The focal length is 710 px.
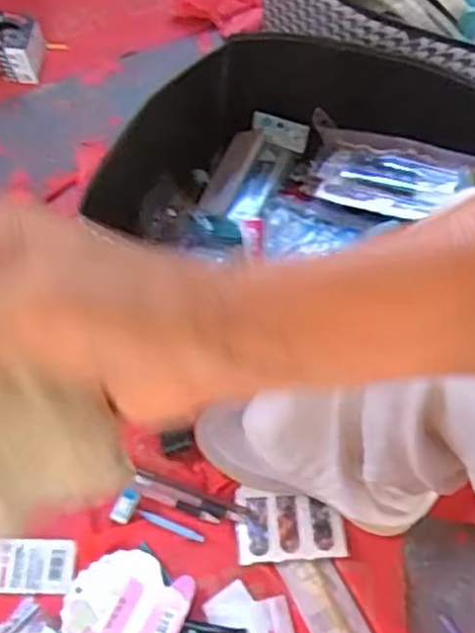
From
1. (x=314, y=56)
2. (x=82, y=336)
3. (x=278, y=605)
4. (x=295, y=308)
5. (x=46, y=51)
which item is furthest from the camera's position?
(x=46, y=51)

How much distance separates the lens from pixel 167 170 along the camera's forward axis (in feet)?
2.72

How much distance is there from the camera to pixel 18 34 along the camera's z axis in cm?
96.2

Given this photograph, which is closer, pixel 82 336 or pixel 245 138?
pixel 82 336

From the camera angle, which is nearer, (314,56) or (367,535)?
(367,535)

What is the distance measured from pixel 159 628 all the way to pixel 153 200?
0.46 m

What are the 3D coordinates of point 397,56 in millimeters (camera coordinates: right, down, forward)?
(178, -289, 788)

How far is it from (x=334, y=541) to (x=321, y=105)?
19.30 inches

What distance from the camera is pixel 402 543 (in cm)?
69.9

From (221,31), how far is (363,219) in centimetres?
42.1

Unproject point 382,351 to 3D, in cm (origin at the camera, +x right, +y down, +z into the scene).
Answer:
(5.0, 1.2, 24.4)

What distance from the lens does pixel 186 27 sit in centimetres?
104.4

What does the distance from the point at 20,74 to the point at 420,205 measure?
586 mm

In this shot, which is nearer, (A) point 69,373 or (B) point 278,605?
(A) point 69,373

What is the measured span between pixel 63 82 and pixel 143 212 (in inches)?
12.81

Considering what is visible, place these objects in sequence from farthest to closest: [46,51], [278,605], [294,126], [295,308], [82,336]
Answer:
[46,51] > [294,126] > [278,605] > [295,308] > [82,336]

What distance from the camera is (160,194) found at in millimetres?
825

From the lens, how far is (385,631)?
0.66m

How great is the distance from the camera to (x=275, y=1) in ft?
3.01

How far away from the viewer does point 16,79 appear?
1.00 meters

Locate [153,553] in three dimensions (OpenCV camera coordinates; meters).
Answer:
(-0.083, 0.234, 0.693)

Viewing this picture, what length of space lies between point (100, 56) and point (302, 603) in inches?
31.26

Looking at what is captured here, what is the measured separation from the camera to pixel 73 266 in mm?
197
